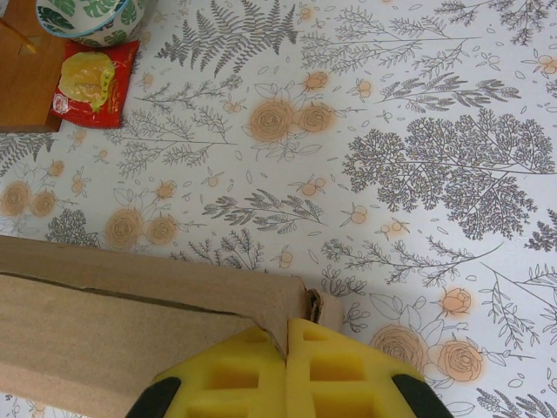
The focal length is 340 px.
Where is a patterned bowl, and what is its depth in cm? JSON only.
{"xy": [91, 18], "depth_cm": 39.2}
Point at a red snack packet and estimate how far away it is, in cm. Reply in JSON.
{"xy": [91, 83], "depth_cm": 35.7}
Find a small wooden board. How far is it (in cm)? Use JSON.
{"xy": [25, 79], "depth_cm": 38.3}
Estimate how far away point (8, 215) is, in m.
0.359
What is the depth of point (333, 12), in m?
0.333
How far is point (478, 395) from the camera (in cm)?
22.4
